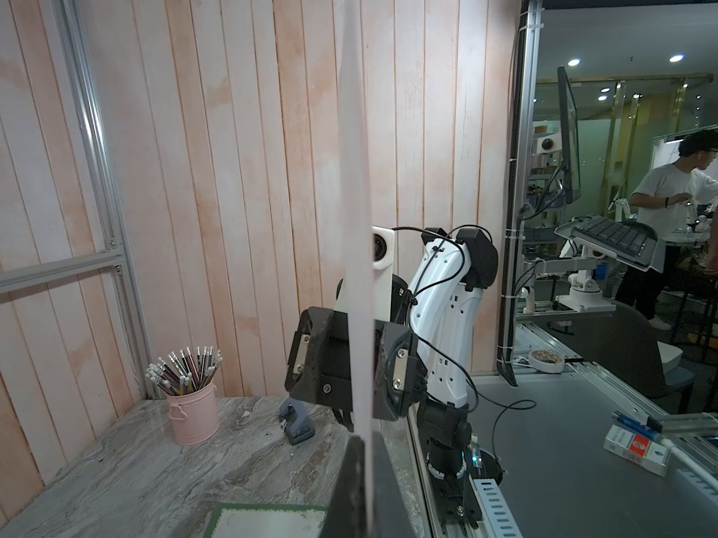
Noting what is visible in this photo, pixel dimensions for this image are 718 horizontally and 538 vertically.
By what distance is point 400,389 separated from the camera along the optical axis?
0.695 feet

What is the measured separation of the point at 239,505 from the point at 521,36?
1.013m

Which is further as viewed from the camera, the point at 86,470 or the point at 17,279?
the point at 86,470

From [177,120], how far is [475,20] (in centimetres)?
70.8

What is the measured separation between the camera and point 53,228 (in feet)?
2.082

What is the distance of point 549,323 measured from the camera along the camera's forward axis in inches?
45.76

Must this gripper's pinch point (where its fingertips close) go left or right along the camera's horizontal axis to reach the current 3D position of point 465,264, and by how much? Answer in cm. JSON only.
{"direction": "right", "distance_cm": 15.8}

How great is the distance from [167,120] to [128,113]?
88 millimetres

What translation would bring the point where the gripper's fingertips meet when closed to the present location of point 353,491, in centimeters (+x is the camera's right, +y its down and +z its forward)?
(-0.4, -0.4, -2.5)

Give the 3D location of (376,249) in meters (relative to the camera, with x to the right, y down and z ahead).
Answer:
(0.015, -0.014, 0.251)

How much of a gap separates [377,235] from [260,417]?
2.108ft

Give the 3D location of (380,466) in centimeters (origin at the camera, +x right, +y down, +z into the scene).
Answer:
(0.6, 4.8, 7.7)

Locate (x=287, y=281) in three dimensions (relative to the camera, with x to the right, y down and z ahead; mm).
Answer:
(-186, 32, 798)

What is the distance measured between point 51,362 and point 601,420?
3.780 feet

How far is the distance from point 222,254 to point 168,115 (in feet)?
1.056

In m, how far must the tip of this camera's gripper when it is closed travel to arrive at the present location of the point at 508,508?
0.540

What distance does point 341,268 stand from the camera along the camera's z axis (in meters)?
0.788

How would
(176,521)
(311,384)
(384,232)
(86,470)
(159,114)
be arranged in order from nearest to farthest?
(311,384) < (384,232) < (176,521) < (86,470) < (159,114)

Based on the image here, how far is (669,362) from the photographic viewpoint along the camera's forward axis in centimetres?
135.4

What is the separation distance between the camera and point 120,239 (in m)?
0.758

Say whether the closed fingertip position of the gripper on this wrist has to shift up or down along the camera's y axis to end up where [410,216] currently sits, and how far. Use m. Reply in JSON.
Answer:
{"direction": "up", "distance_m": 0.176}

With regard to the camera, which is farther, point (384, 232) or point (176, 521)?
point (176, 521)

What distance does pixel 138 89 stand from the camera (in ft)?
2.332

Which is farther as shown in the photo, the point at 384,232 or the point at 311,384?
the point at 384,232

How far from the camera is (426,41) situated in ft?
2.231

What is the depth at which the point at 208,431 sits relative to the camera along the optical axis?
65.6 cm

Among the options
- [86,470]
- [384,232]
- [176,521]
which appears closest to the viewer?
[384,232]
